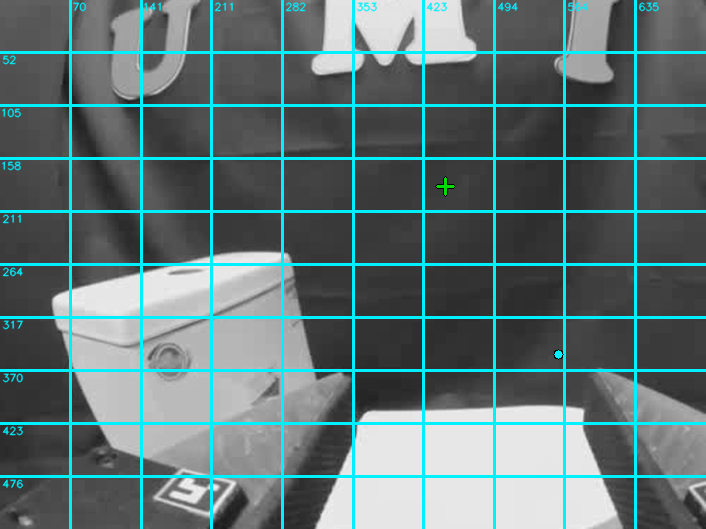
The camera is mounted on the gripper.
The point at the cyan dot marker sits 42 inches from the camera.
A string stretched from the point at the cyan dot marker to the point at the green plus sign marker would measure 23 inches.
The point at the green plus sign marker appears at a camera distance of 40 inches.
